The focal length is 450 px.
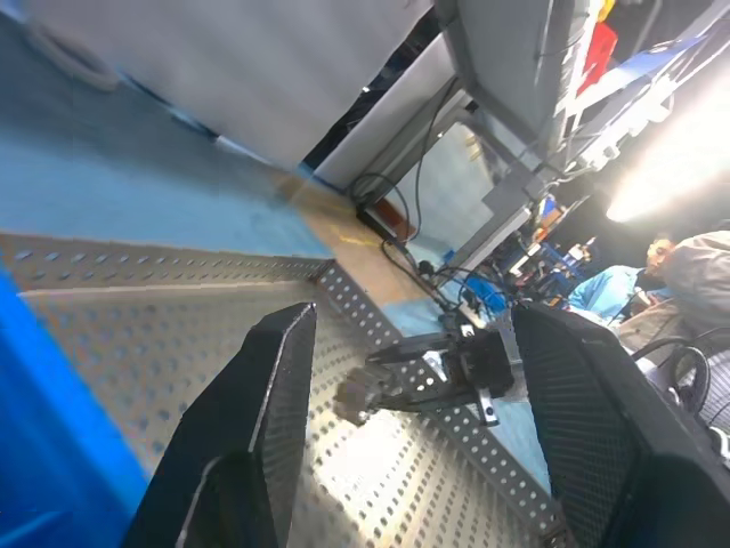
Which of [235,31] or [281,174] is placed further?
[281,174]

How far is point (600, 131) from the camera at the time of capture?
0.990 m

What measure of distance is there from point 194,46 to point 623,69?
84.0cm

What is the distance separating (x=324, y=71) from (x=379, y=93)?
0.716 feet

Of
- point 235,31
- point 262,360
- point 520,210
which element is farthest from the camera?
point 520,210

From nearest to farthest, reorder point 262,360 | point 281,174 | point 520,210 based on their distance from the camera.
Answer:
point 262,360
point 281,174
point 520,210

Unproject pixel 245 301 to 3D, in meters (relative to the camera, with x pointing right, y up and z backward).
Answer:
(-0.102, -0.023, -0.392)

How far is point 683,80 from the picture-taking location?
1043mm

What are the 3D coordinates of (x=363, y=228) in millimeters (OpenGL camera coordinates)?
(0, 108, -1025)

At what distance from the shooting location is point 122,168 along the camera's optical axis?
0.408 meters

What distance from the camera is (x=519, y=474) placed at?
1.581 feet

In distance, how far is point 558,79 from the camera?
56.9 centimetres

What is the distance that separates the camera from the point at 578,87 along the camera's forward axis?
76.4cm

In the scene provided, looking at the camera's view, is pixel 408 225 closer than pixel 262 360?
No

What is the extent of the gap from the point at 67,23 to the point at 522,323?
629mm

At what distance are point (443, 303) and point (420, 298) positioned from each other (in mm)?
122

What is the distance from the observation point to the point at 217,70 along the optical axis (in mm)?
669

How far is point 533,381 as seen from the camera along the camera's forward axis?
0.096 metres

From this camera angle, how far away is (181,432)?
0.065m

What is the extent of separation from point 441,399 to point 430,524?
95mm

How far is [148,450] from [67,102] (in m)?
0.381

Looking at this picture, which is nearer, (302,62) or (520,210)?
(302,62)

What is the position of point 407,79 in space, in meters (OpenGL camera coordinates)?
(0.097, 0.431, -0.974)
